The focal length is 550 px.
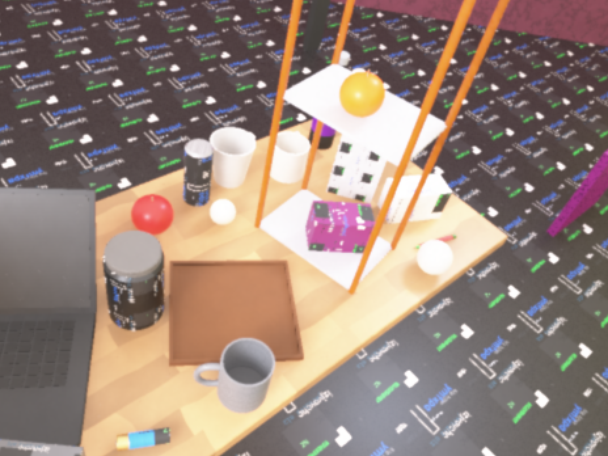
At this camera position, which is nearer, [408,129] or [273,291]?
[408,129]

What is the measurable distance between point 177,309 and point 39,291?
0.700 ft

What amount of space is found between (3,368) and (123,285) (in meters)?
0.210

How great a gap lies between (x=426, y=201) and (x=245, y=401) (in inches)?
22.59

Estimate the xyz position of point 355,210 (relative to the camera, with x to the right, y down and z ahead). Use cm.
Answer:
(9.8, -3.3, 104.8)

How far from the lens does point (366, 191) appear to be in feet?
3.849

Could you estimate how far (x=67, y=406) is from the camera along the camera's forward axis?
2.510 feet

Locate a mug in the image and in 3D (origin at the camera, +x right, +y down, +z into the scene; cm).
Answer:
(244, 368), at (-9.4, 22.1, 86.5)

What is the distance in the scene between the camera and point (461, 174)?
2.687 metres

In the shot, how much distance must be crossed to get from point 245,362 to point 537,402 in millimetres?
1402

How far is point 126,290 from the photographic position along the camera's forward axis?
2.612 ft

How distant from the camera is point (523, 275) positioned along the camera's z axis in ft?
7.501

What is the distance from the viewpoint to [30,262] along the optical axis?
0.835 meters

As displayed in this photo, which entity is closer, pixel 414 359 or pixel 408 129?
pixel 408 129

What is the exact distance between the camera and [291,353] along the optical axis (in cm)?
90.1

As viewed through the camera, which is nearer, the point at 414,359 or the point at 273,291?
the point at 273,291

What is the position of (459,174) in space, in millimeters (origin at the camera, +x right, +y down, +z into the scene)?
(752, -257, 2683)

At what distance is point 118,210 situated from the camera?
1.048m
